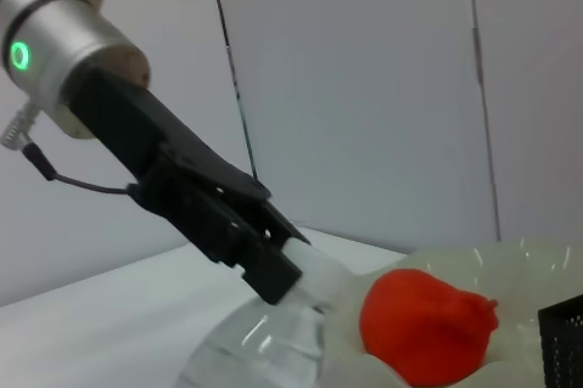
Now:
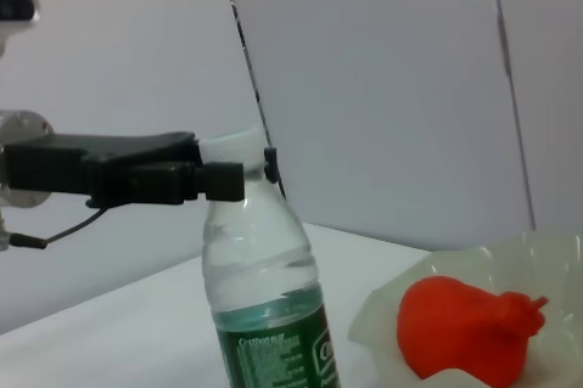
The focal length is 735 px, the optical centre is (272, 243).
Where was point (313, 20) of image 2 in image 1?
[296, 23]
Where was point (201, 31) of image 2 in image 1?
[186, 28]
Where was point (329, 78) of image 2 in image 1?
[309, 80]
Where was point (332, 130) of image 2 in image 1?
[310, 132]
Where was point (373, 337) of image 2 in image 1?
[341, 326]
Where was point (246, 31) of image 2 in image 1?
[230, 31]
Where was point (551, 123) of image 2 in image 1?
[519, 132]
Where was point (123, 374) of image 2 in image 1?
[95, 357]
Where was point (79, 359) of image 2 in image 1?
[51, 343]
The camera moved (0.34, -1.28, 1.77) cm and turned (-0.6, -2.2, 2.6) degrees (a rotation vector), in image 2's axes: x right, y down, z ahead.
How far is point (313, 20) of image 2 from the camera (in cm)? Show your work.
Same point in image 1: (296, 23)
Lens distortion: small
Corrected for the turn = (296, 23) rotated by (0.6, 2.2, -2.6) degrees = (314, 13)
Shift in y = 13 - 20 = -7 px, too small to triangulate
Depth by eye ≈ 76.8 cm
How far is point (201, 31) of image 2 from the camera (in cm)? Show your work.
Same point in image 1: (186, 28)
Lens distortion: small
Corrected for the turn = (186, 28) rotated by (0.6, 2.2, -2.6) degrees = (204, 24)
Shift in y = 24 - 31 = -7 px, too small to triangulate
Depth by eye ≈ 87.8 cm
